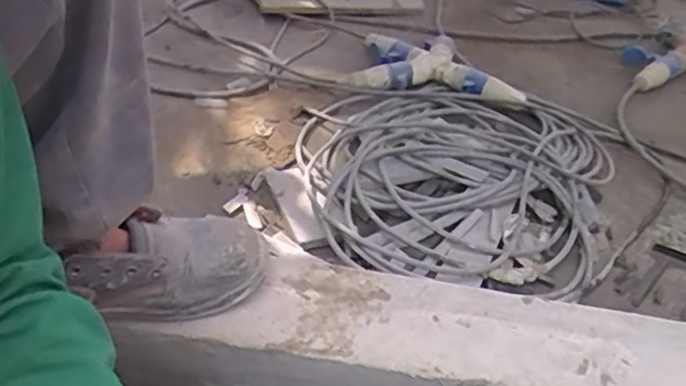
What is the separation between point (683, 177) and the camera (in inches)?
44.50

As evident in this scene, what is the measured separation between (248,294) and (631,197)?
0.743 m

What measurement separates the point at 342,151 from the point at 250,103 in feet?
0.825

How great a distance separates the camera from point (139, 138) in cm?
45.9

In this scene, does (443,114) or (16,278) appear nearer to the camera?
(16,278)

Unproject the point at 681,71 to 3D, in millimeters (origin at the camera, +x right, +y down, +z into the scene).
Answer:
(746, -267, 1409)

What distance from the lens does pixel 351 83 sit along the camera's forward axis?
1251 mm

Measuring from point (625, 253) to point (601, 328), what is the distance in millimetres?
402

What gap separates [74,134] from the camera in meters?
0.409

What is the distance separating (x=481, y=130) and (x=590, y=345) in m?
0.577

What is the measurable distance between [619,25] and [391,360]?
4.273 feet

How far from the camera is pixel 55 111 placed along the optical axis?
0.405 meters

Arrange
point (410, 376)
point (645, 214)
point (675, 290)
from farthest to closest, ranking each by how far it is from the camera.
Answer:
point (645, 214), point (675, 290), point (410, 376)

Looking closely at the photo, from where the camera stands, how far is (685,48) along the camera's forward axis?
4.554ft

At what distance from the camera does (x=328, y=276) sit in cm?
63.8

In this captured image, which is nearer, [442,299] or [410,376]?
[410,376]

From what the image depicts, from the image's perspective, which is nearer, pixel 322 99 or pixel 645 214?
pixel 645 214

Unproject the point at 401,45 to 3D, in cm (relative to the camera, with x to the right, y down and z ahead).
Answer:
(12.1, -30.6, 132.5)

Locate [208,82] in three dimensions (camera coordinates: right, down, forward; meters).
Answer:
(-0.253, -0.208, 1.202)

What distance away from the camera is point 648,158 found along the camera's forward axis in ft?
3.778

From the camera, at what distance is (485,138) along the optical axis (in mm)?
1101

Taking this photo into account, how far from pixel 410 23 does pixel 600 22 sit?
49.1 centimetres

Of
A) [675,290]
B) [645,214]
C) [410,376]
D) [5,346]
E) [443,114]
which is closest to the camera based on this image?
[5,346]
